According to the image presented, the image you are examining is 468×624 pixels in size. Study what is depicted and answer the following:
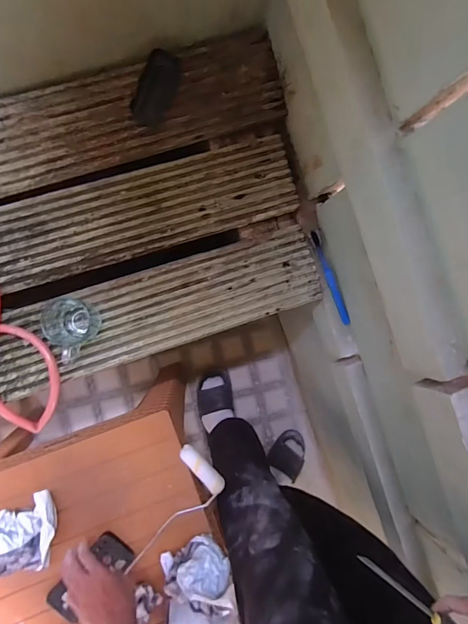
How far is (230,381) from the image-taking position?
3.937 feet

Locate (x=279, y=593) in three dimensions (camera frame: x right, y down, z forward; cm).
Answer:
(6.3, 39.2, 51.6)

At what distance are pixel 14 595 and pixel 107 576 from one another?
0.230m

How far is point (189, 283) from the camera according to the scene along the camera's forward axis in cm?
65.5

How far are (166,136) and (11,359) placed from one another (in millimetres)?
454

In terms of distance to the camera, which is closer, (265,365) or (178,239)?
(178,239)

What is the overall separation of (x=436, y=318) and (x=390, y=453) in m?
0.400

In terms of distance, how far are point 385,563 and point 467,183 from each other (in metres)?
0.686

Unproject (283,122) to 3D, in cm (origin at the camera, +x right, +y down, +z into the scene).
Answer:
(8.9, -34.2, 67.0)

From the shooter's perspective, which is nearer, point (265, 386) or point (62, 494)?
point (62, 494)

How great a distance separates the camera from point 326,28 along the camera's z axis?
41.1cm

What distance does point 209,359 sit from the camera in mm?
1178

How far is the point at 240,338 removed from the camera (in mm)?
1202

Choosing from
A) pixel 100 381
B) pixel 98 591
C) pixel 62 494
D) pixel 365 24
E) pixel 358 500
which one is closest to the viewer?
pixel 365 24

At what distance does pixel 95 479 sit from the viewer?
725 mm

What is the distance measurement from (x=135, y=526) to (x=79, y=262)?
1.707 feet

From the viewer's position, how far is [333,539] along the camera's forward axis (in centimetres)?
75.9

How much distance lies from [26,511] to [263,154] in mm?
764

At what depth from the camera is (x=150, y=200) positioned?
25.33 inches

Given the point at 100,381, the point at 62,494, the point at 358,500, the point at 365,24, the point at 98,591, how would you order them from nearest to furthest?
the point at 365,24 < the point at 98,591 < the point at 62,494 < the point at 358,500 < the point at 100,381

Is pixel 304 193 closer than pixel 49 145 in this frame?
No

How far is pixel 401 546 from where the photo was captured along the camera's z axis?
0.711 m

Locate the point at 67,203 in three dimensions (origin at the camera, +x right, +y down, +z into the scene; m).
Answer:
(-0.280, -0.183, 0.624)
